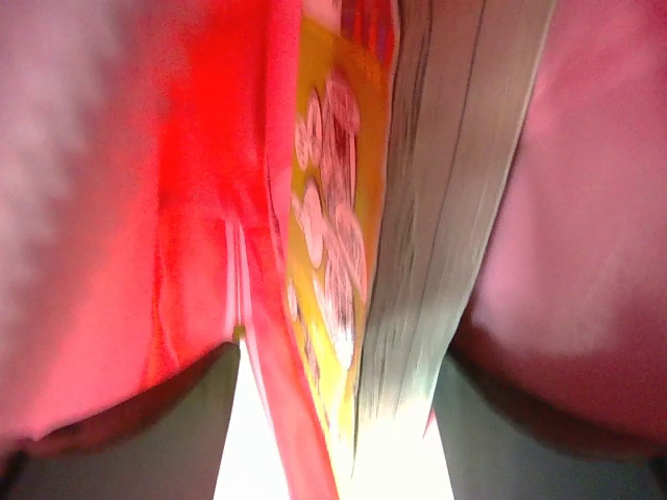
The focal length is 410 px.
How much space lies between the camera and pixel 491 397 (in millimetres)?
91

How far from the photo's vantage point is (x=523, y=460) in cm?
7.8

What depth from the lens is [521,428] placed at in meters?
0.078
